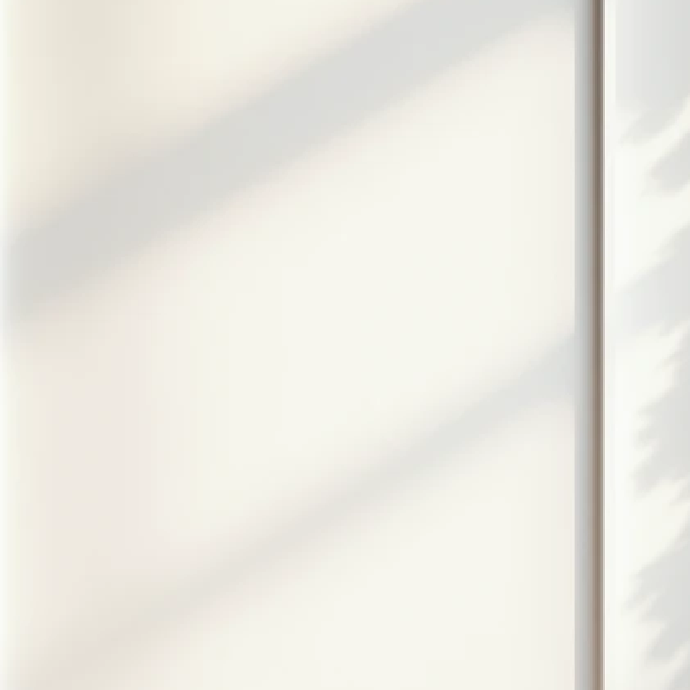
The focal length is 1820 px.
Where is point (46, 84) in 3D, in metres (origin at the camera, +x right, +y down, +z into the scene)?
(-0.49, -0.43, 2.95)

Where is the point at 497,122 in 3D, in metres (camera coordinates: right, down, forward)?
(0.25, -0.36, 2.99)

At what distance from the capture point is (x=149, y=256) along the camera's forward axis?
2956mm

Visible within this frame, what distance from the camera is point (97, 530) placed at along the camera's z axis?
9.66 ft

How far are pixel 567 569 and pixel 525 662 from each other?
0.17 meters

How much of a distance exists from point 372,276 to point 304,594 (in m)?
0.53

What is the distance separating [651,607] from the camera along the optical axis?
3.05 meters

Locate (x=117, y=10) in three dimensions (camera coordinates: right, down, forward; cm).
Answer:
(-37, -55, 295)

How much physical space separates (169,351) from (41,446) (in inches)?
10.2

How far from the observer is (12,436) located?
2937 millimetres

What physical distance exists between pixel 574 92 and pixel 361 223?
0.41 meters

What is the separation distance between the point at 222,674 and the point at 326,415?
17.8 inches

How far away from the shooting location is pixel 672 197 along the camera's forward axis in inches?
120

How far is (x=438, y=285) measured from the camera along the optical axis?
2981mm

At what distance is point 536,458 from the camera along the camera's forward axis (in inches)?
118

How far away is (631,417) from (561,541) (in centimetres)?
24

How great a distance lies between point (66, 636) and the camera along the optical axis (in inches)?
116

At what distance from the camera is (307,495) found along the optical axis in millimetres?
2961
